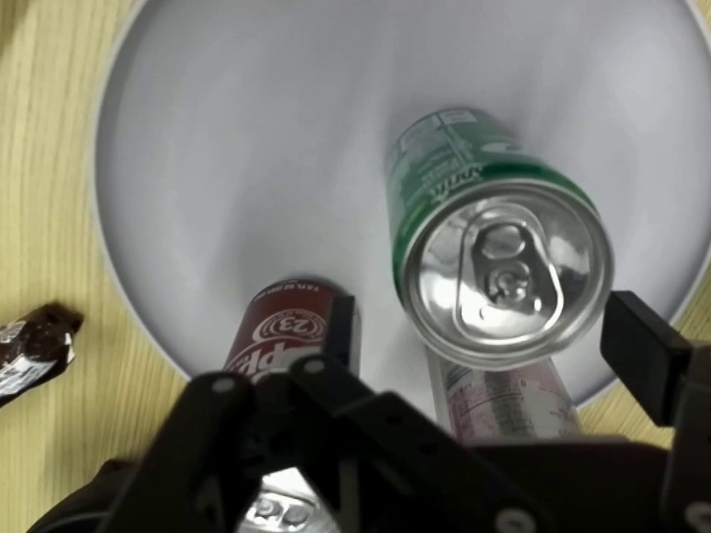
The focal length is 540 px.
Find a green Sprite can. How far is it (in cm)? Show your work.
Location: (502, 250)
Endpoints: (397, 290), (574, 183)
Span in pixels = √((574 - 397)² + (290 - 183)²) = 207 px
Real span ≈ 5.4 cm
Depth = focal length · real span / span in pixels = 540 · 5.4 / 207 = 14.1 cm
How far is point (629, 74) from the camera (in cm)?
21.5
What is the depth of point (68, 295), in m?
0.261
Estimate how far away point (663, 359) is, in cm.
12.7
